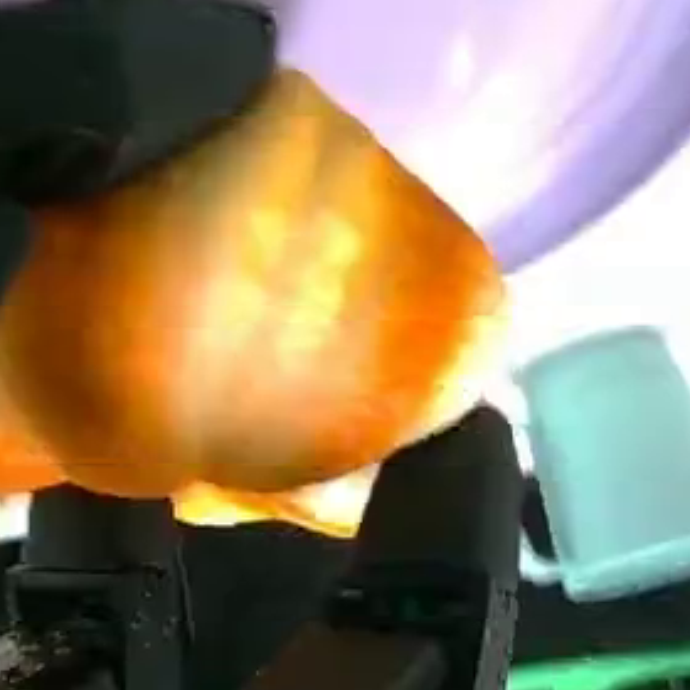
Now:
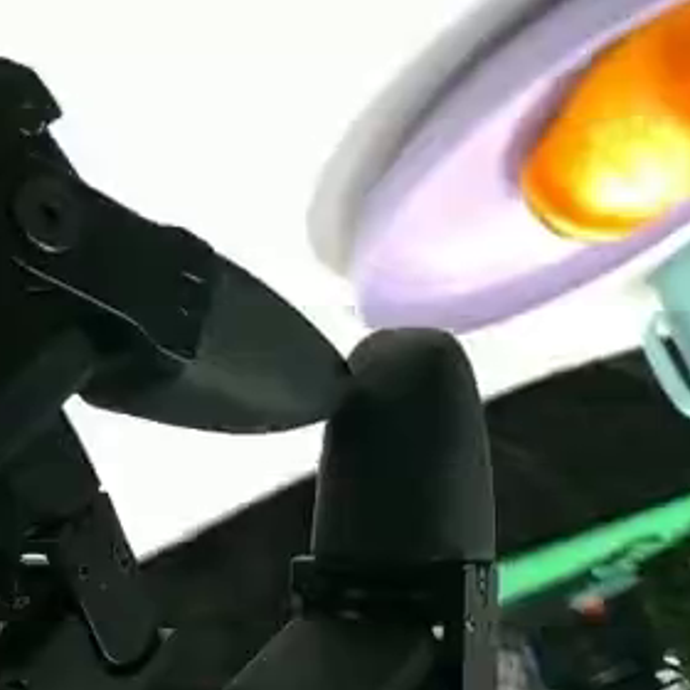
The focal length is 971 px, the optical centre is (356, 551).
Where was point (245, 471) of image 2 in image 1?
out of view
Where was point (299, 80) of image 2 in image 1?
out of view
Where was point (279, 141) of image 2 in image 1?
out of view
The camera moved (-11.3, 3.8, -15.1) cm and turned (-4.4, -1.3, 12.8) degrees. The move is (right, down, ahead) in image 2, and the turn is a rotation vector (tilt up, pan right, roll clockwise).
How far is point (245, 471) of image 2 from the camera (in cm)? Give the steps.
Match in image 1: out of view, so can't triangulate
Depth by eye ≈ 55.7 cm
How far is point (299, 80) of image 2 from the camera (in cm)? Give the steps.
Match in image 1: out of view, so can't triangulate
Depth by eye ≈ 24.7 cm
